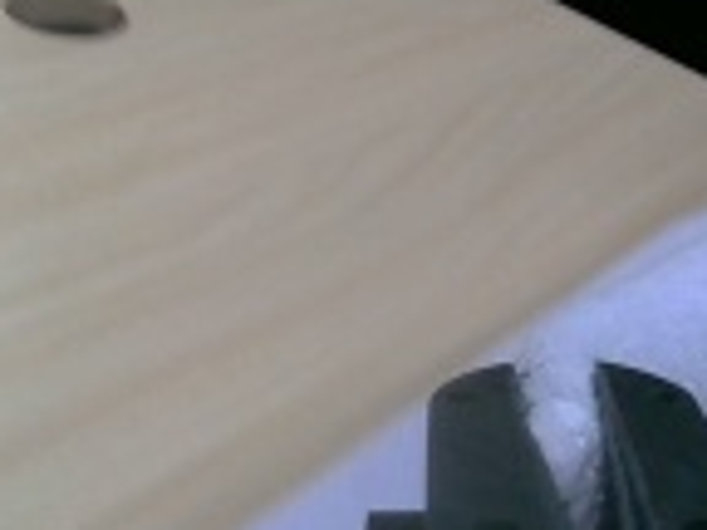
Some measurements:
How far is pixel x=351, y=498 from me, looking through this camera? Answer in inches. 10.8 in
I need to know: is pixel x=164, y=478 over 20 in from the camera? no
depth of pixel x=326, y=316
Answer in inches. 13.3 in
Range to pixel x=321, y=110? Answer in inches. 17.6 in
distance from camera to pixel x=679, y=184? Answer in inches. 18.1 in
